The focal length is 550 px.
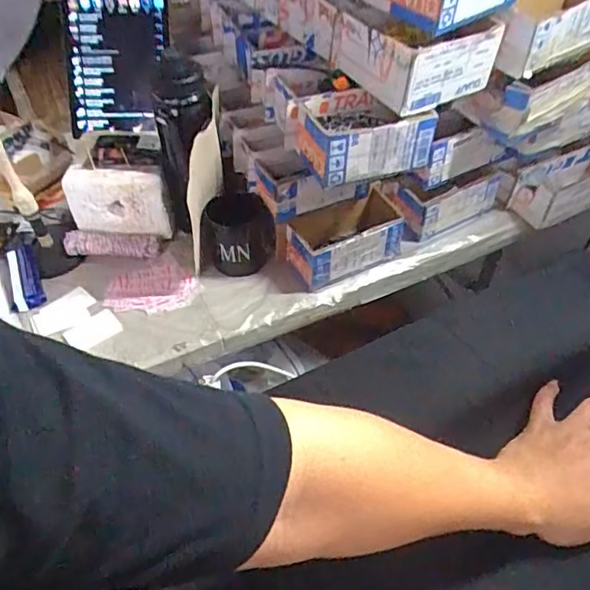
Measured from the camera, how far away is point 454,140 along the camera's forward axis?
80.5cm

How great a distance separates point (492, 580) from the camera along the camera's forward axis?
414mm

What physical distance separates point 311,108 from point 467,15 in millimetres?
211

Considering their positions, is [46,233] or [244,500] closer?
[244,500]

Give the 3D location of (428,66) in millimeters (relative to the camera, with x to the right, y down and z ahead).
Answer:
(159, -270, 656)

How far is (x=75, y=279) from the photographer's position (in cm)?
88.3

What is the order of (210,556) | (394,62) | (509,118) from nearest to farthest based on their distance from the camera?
(210,556)
(394,62)
(509,118)

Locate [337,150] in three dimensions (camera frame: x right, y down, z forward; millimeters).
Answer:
(51, -173, 666)

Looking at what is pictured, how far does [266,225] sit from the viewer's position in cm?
81.1

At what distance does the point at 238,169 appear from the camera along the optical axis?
33.48 inches

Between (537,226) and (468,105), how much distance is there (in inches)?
8.94

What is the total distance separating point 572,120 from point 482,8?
313mm

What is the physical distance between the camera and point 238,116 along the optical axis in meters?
0.843

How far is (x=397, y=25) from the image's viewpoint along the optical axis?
0.712 metres

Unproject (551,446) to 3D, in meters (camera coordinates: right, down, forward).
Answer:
(0.215, 0.127, 0.450)

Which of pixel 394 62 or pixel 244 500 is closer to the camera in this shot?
pixel 244 500

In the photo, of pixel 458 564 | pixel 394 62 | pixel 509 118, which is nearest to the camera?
pixel 458 564

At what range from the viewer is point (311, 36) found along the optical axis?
744mm

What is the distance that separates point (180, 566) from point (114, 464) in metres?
0.059

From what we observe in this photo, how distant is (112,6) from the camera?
93.1 centimetres

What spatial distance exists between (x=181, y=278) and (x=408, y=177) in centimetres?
38.9

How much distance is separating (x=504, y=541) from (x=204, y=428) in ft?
1.038

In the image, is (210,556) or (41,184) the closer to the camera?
(210,556)
